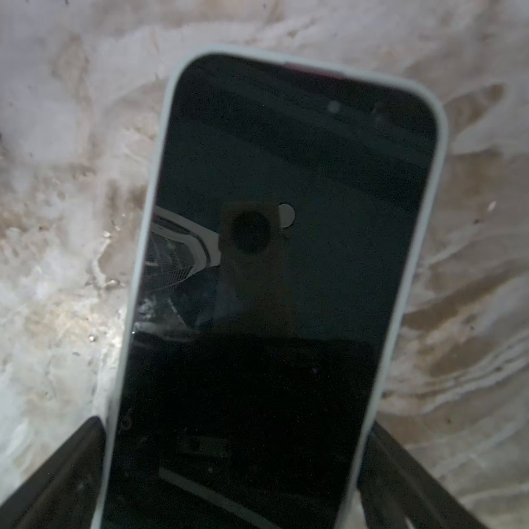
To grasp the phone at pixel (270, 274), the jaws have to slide right.
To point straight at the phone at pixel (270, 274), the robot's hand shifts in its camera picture up.
